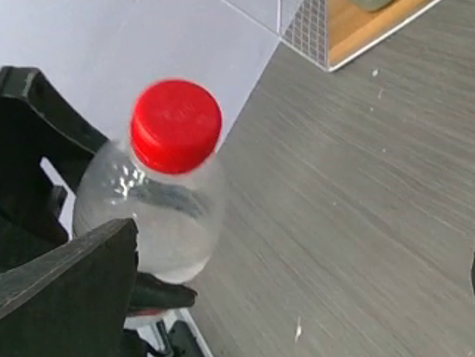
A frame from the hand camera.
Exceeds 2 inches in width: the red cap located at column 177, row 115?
no
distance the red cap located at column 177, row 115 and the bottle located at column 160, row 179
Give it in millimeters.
34
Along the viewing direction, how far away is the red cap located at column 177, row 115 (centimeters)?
20
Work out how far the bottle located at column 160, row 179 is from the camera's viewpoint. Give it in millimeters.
223
